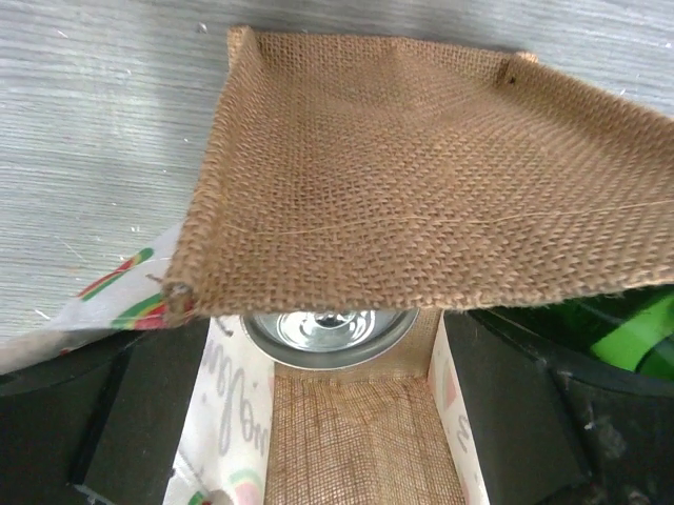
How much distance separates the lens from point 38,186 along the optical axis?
0.21 metres

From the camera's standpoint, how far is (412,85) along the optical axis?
157 mm

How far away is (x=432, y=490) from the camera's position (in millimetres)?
215

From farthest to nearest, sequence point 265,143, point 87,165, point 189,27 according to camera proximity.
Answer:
point 87,165 → point 189,27 → point 265,143

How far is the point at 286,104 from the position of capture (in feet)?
0.47

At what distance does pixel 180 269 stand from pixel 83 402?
3.3cm

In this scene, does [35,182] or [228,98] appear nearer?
[228,98]

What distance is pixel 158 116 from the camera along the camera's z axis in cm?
19.9

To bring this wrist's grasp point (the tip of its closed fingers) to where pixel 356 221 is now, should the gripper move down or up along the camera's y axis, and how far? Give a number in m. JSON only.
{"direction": "up", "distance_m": 0.026}

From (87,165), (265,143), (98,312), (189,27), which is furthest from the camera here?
(87,165)

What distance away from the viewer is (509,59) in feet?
0.60

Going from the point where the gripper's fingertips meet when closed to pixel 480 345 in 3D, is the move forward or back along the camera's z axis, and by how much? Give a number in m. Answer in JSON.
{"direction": "back", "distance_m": 0.035}

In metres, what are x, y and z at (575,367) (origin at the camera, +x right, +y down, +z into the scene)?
(0.048, 0.022, 0.081)

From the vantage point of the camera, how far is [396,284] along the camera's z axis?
0.08m

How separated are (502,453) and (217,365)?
0.12 meters

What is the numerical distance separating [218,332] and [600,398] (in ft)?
0.51

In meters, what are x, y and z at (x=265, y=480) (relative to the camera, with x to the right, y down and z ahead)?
(-0.033, 0.113, 0.209)

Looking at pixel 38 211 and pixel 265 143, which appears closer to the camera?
pixel 265 143

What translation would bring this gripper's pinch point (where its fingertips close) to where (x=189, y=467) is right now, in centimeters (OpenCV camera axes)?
(-5.2, 6.2, 0.5)

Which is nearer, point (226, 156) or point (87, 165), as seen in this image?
point (226, 156)

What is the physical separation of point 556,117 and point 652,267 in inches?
3.19

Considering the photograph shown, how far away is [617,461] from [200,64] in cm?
20.1

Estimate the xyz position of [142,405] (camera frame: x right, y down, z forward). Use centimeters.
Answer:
(-4.7, 3.7, 10.2)

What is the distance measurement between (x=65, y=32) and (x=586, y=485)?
23.4cm

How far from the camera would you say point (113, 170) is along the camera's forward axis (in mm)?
212

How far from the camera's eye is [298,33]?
182 mm

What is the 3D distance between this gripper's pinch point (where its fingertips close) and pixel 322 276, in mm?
71
